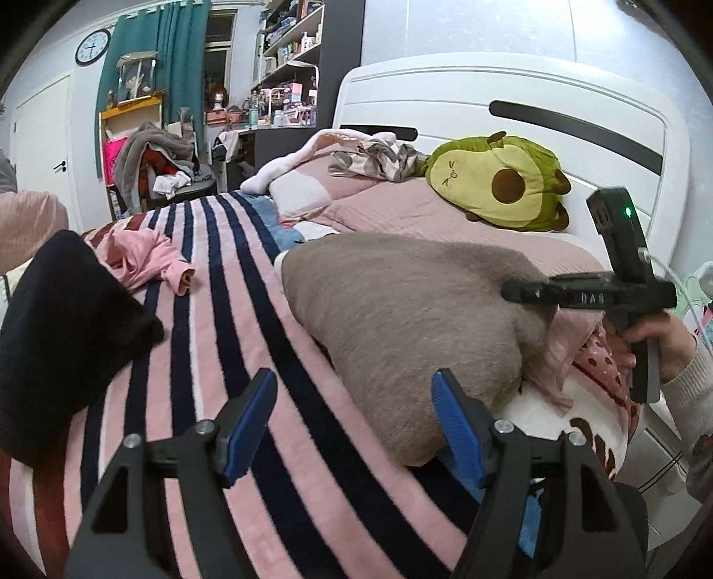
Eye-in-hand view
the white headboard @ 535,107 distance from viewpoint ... 48.2cm.
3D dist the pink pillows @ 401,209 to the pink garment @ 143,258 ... 58.1cm.
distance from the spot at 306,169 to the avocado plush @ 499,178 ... 62.3cm.
